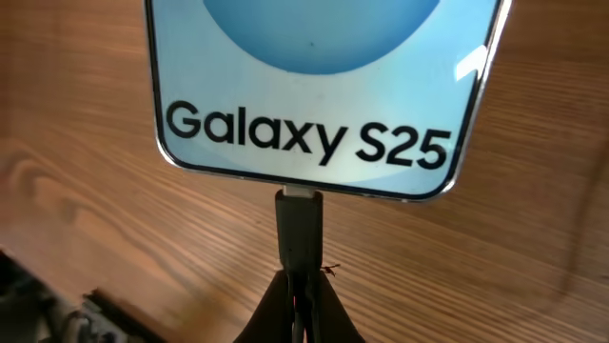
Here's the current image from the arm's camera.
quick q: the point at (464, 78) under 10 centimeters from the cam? Yes
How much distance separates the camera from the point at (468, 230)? 23.6 centimeters
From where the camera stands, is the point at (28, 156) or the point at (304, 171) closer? The point at (304, 171)
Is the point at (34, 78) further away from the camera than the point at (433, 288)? Yes
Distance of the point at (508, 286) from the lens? 22.7 centimeters
